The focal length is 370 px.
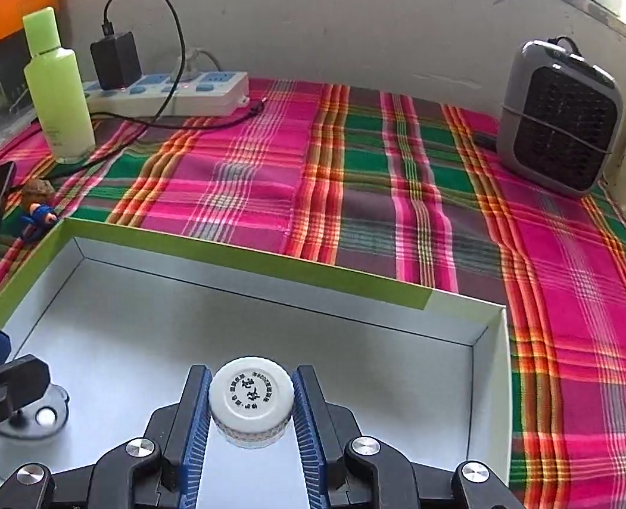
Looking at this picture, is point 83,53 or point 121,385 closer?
point 121,385

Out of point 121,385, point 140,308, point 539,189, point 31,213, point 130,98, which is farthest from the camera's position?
point 130,98

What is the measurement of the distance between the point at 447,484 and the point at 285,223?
187 mm

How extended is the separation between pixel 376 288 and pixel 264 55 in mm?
444

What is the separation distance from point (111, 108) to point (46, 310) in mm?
271

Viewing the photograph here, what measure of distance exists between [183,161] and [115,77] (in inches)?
7.39

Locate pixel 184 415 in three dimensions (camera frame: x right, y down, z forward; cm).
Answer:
(-3.2, 4.2, 8.4)

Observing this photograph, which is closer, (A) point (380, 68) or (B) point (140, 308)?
(B) point (140, 308)

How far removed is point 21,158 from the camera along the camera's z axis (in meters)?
0.302

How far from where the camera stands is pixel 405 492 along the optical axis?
62mm

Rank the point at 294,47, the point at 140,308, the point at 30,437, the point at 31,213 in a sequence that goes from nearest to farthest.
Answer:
1. the point at 30,437
2. the point at 140,308
3. the point at 31,213
4. the point at 294,47

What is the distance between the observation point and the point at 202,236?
0.222 meters

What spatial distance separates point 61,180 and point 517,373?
370mm

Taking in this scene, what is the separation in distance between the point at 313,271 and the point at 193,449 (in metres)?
0.101

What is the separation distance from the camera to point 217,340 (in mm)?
170

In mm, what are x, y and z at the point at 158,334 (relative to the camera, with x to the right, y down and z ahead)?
(-77, 40, 169)

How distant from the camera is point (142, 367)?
156 mm

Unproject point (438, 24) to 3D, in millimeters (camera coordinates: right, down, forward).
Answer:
(184, -313, 411)

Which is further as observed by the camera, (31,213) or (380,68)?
(380,68)

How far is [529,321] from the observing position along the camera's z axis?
0.632 feet

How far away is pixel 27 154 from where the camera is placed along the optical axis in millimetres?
309

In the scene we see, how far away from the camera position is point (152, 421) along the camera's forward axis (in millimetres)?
82

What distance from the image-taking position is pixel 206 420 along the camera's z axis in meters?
0.097
